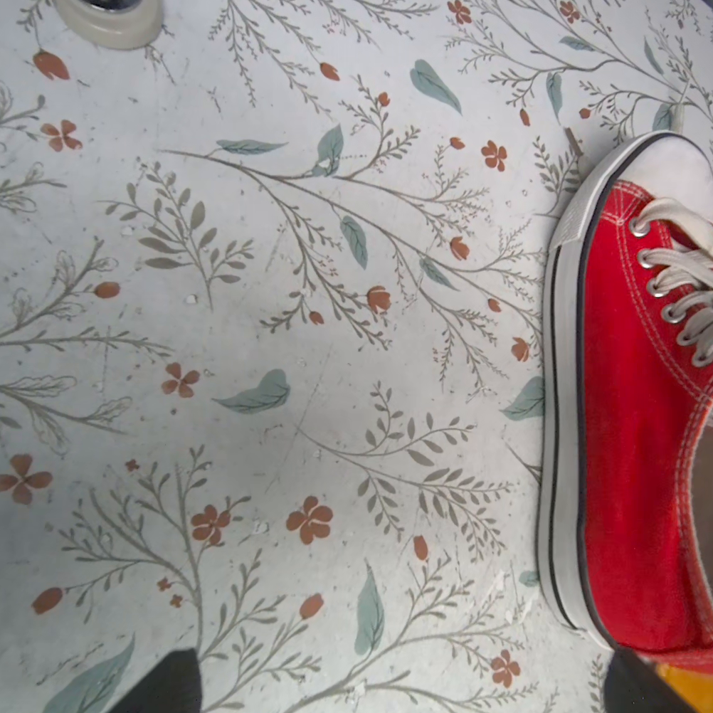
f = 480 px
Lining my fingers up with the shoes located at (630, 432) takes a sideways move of 9.7 centimetres right.
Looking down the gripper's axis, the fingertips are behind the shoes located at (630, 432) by 10.8 centimetres.
